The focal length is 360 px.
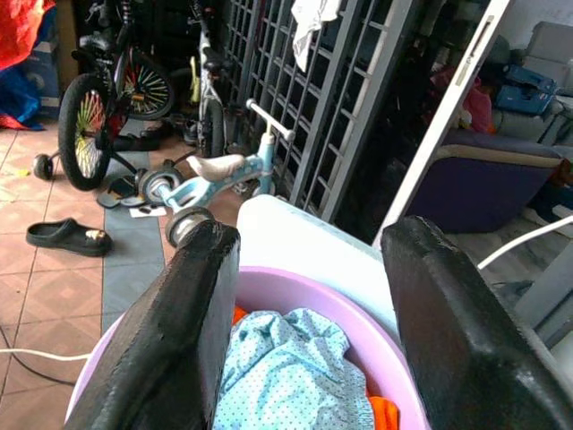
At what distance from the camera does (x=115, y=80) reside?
145.2 cm

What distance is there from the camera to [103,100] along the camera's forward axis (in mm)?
1390

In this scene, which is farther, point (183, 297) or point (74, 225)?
point (74, 225)

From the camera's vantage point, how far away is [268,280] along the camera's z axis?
0.479 meters

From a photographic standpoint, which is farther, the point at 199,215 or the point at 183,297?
the point at 199,215

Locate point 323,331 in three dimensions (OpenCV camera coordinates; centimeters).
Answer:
(4.8, 15.7, 47.1)

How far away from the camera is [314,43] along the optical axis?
4.407 feet

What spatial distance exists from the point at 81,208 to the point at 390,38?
1174 millimetres

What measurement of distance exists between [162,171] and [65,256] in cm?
43.7

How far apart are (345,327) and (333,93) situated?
3.048ft

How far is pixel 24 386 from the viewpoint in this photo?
2.735ft

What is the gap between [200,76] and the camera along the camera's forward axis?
1.890 m

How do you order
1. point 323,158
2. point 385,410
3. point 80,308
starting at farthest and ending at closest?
point 323,158 → point 80,308 → point 385,410

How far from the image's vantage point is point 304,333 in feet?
1.502

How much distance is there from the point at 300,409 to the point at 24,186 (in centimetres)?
140.5

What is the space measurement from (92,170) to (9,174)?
1.000 ft

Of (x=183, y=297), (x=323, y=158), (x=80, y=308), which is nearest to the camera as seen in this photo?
(x=183, y=297)

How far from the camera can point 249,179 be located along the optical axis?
1427 mm

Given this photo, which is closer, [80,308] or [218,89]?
[80,308]

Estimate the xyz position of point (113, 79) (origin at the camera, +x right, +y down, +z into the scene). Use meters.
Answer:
(-0.696, -0.525, 1.444)

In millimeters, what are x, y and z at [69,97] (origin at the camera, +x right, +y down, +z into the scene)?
(-716, -372, 1185)

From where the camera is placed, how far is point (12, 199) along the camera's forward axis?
49.81 inches

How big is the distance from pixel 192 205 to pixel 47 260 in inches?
18.48
